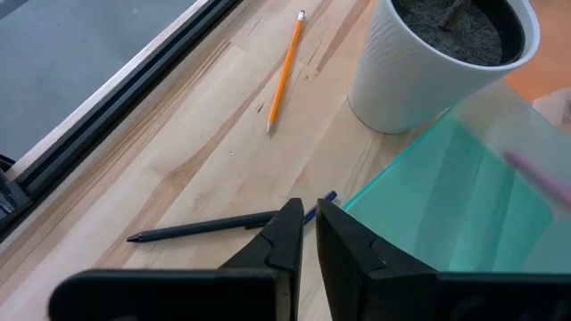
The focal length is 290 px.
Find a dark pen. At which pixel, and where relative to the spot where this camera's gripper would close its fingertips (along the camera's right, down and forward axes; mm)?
(206, 226), offset (-83, 38, 152)

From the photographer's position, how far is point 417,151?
0.334 m

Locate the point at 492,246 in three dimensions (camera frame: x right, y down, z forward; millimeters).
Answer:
(220, 90, 307)

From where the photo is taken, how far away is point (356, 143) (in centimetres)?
32.3

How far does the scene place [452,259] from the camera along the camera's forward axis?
29.4 centimetres

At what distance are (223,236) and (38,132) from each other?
1.272m

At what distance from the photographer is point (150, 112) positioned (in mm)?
294

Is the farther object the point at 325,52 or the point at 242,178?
the point at 325,52

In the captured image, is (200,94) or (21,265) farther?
(200,94)

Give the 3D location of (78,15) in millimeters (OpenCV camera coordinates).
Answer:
(-975, -690, 1337)

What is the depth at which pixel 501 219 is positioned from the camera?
1.051 feet

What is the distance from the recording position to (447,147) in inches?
13.49

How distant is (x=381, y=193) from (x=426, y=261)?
0.081 metres

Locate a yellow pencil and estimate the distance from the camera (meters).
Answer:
[284, 76], 0.335 meters

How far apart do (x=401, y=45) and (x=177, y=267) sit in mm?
259

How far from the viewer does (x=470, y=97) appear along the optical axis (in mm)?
378

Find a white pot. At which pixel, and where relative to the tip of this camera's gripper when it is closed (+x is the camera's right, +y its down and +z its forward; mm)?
(428,61), offset (95, -94, 104)

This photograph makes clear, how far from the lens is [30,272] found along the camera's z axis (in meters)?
0.229

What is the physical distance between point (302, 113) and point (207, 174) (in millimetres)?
123

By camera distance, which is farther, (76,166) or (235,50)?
(235,50)
